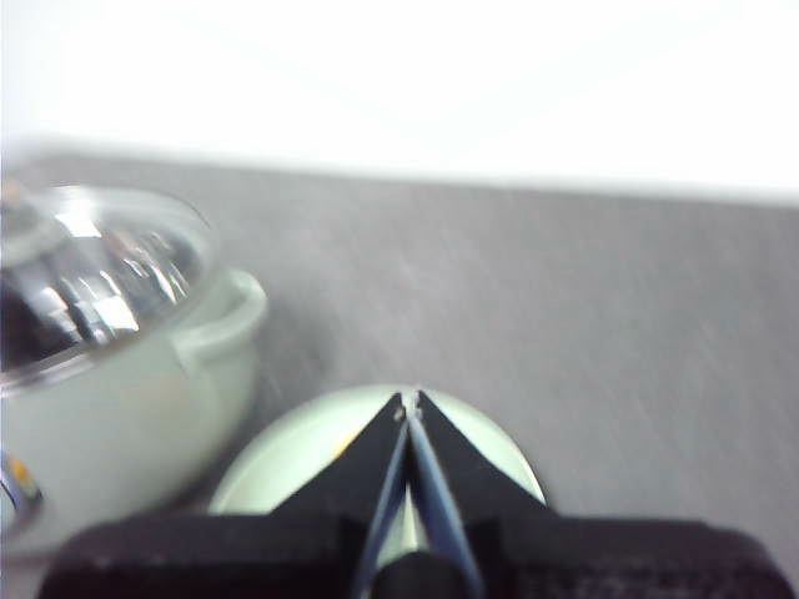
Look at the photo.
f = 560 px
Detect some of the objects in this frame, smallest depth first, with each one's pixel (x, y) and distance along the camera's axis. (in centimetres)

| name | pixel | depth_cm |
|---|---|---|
| pot with glass lid | [129, 357] | 31.1 |
| light green plate | [290, 452] | 39.3 |

